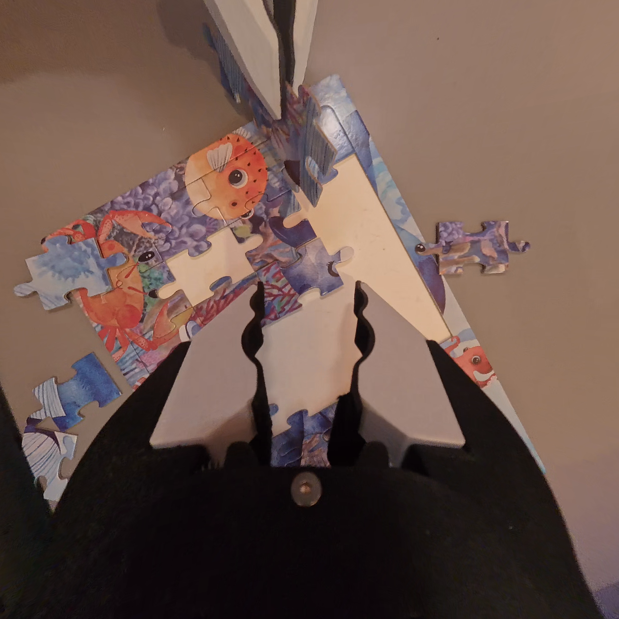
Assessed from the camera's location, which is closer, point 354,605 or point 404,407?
point 354,605

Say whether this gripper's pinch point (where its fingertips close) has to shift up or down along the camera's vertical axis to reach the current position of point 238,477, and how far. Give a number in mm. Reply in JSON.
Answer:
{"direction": "down", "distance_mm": 48}

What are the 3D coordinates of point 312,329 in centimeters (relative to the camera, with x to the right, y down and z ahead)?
(0.2, 1.3, 17.2)

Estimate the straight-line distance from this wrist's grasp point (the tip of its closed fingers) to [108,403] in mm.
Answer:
156

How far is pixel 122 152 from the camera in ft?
0.537

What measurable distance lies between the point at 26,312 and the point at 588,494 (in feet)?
1.311

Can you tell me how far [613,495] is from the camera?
182mm

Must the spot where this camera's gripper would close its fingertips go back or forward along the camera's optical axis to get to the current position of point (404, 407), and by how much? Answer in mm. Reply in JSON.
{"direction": "back", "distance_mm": 83}

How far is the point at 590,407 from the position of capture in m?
0.179

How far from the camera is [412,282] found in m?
0.172

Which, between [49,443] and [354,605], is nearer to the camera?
[354,605]

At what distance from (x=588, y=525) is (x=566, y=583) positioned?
9.29 inches

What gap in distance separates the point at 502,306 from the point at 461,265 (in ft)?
0.130

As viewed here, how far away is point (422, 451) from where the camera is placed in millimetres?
60

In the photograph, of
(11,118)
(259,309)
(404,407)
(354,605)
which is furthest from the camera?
(11,118)

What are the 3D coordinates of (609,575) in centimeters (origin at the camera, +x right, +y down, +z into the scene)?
(21.4, 19.0, 18.5)

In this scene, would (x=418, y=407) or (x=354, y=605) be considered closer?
(x=354, y=605)

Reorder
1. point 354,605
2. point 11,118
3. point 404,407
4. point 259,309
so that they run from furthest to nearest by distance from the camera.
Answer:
point 11,118
point 259,309
point 404,407
point 354,605

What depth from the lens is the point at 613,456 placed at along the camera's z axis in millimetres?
181

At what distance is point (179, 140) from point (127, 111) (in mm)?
36

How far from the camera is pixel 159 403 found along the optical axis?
0.069 meters

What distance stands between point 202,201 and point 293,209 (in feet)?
0.191

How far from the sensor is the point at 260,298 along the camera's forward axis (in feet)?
0.408

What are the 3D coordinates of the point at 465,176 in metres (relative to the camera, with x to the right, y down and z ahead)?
(0.101, -0.086, 0.169)

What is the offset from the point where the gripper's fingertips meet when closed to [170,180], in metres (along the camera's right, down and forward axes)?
(-0.089, -0.067, 0.013)

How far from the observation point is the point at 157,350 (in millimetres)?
171

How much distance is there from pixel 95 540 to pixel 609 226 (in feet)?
0.935
